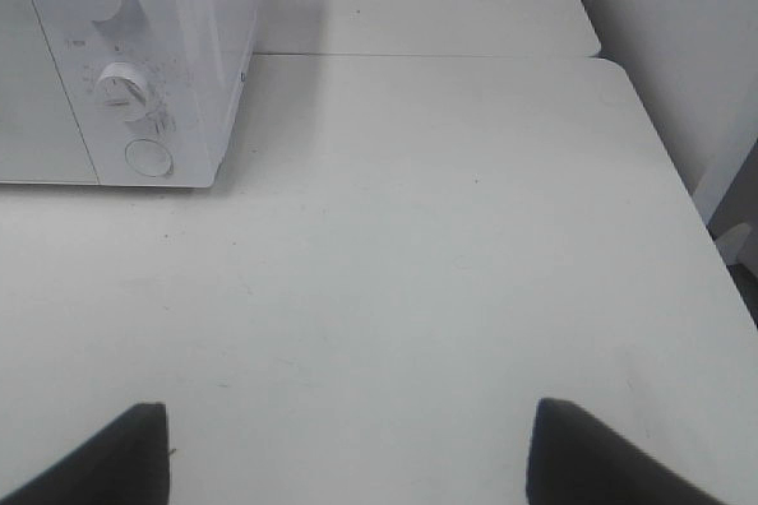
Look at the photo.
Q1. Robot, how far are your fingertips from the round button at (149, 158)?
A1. approx. 43.3 centimetres

